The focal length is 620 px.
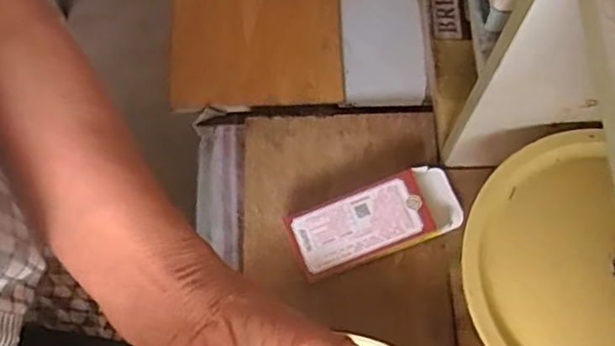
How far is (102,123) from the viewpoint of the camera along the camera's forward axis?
0.292 meters

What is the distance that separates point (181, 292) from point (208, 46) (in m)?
0.417

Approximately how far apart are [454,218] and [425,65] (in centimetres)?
16.2

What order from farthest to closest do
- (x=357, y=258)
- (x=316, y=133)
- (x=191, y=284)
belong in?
(x=316, y=133) → (x=357, y=258) → (x=191, y=284)

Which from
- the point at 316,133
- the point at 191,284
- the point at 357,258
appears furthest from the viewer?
the point at 316,133

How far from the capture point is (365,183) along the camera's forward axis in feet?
1.856

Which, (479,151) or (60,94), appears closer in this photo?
(60,94)

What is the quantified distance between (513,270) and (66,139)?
0.313 meters

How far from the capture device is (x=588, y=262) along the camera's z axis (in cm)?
42.8

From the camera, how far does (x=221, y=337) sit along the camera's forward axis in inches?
10.23

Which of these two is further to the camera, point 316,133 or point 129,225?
point 316,133

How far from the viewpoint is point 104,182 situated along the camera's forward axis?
28.1cm

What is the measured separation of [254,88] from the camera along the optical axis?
0.612m

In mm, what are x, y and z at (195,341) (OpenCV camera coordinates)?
(-47, 71, 262)

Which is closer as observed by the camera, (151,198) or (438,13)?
(151,198)

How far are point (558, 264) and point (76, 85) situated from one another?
335 mm

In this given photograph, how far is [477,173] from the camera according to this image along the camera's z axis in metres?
0.562

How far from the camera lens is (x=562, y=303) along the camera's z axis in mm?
423

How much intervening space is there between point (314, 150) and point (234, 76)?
0.115m

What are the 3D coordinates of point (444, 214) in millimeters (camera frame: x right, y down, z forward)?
(118, 36, 538)

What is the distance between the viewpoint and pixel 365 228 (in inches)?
20.83

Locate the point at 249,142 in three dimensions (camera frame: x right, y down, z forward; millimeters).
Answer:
(-55, -29, 584)

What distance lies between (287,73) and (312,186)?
4.79 inches
